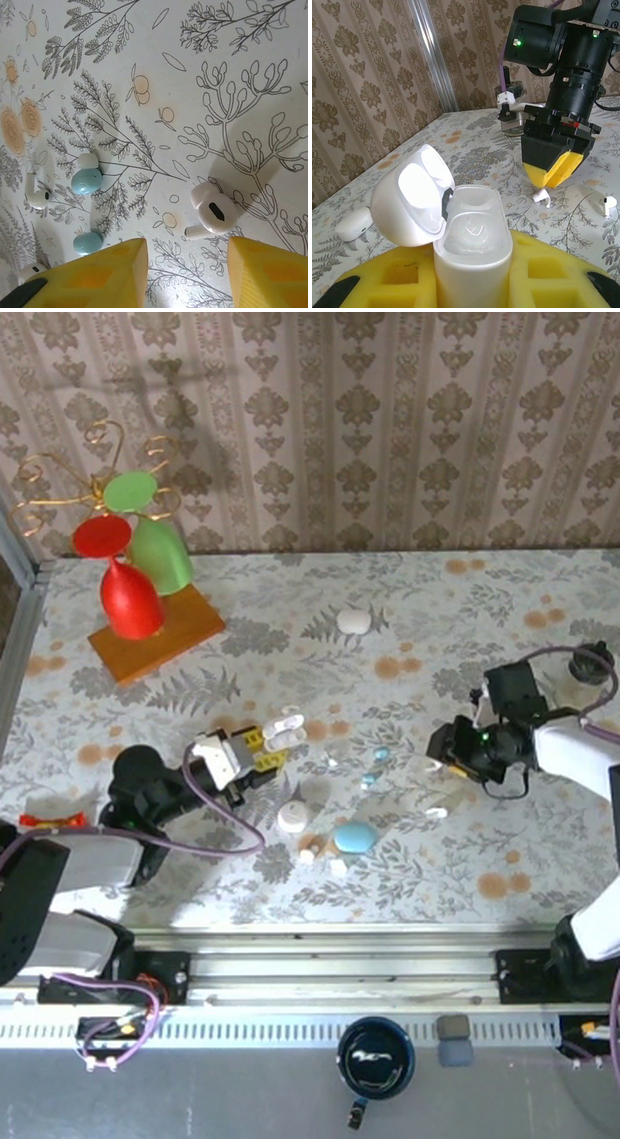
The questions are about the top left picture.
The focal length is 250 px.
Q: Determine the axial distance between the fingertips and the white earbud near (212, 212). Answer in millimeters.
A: About 11 millimeters, forward only.
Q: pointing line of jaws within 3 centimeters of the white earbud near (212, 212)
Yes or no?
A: yes
